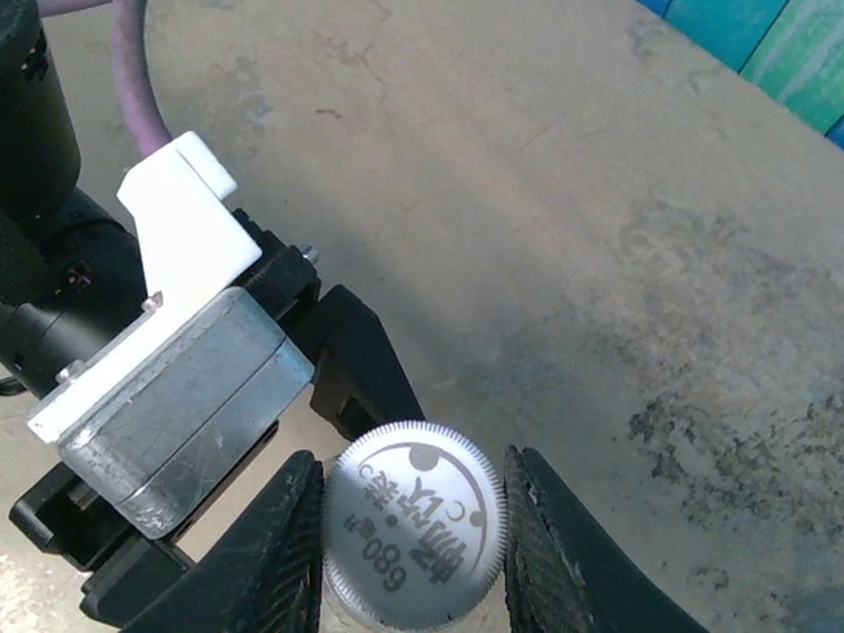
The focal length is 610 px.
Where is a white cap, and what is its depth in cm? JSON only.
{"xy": [415, 505], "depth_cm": 8.9}
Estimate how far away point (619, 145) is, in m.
0.492
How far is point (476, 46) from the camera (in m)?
0.545
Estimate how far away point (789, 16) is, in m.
0.506
